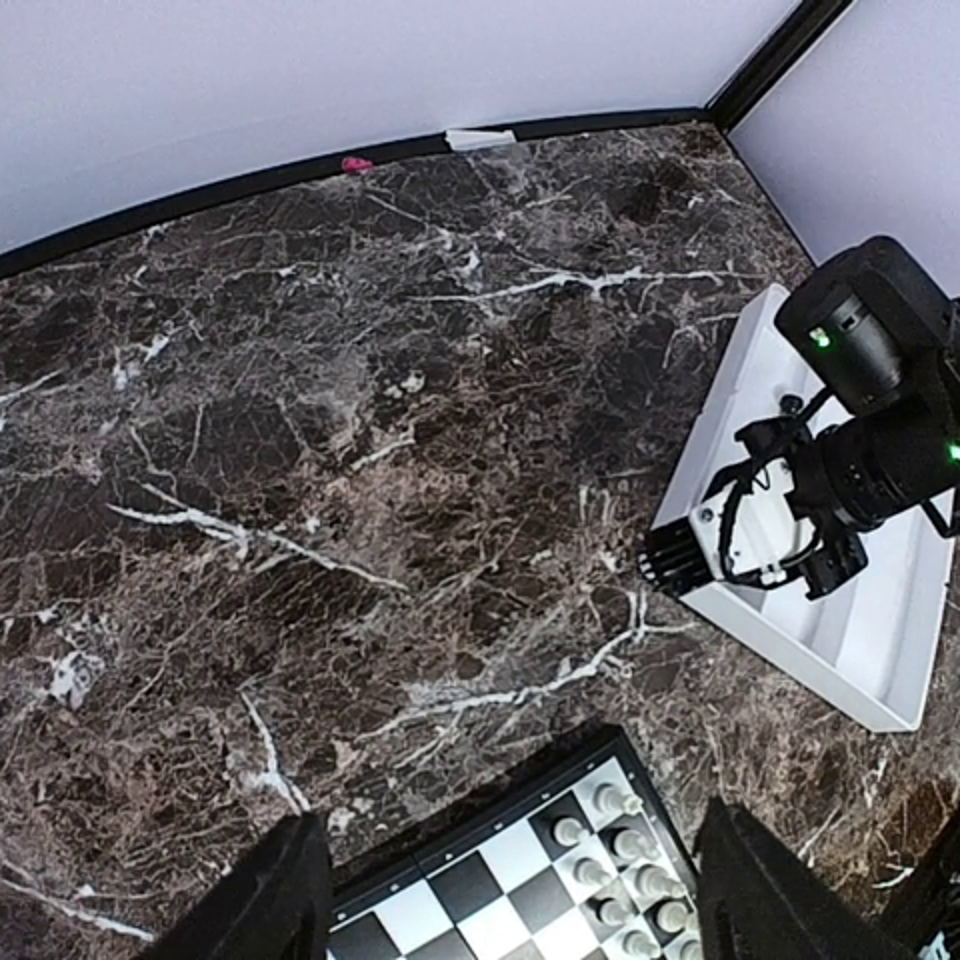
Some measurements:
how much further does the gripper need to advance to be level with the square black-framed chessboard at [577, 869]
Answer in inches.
6.3 in along the approach axis.
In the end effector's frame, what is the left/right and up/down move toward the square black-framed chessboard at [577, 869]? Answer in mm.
Go 40 mm right and 247 mm down.
